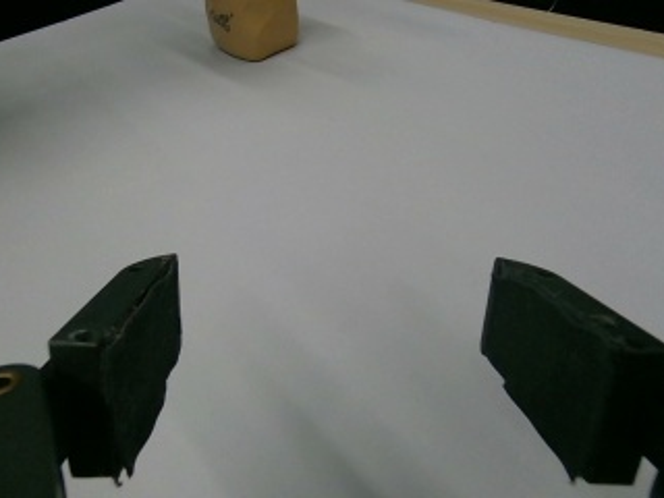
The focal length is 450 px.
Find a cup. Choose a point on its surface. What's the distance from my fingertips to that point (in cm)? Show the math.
Where the fingertips would meet: at (323, 275), depth ≈ 11.2 cm
Cup: at (252, 28), depth ≈ 36.6 cm
Ahead = object depth − fingertip depth = 36.6 − 11.2 = 25.4 cm
Right of the fingertips ≈ -3.8 cm
Down from the fingertips ≈ -18.6 cm
Total distance = √(ahead² + right² + down²) = √(25.4² + (-3.8)² + (-18.6)²) = 31.7 cm
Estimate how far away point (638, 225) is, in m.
0.211
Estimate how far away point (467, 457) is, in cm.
15.1
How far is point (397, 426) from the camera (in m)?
0.161
